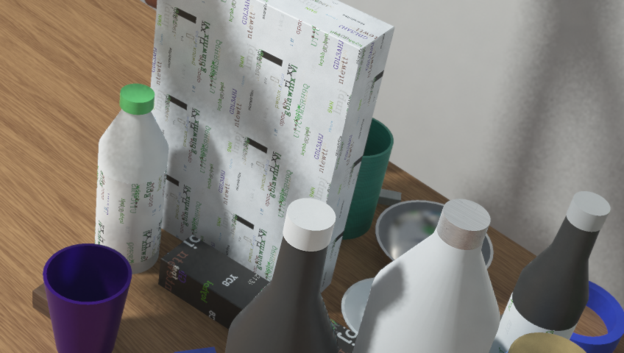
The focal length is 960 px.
**Question:** Could you estimate how far the cup @ (86, 284) is from the camera (inches)? Answer in JSON.
**Answer:** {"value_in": 33.5}

**Question:** Which one is farther, camera-wise: the surface at (346, 0) or the surface at (108, 285)? Answer in JSON.
**Answer:** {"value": "surface at (346, 0)"}

**Question:** Compared with the surface at (384, 147), is the box @ (263, 116) farther from the camera? Answer in JSON.
**Answer:** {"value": false}

**Question:** What's nearer the camera in this picture, the surface at (13, 70) or the bottle @ (132, 180)? Answer in JSON.
**Answer:** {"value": "bottle @ (132, 180)"}

**Question:** What's the camera's distance to the surface at (97, 257) (inches)? Answer in JSON.
**Answer:** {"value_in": 33.0}

**Question:** How much is the distance from the box @ (263, 116) to the bottle @ (132, 180) (inches)? Answer in JSON.
**Answer:** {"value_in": 5.2}

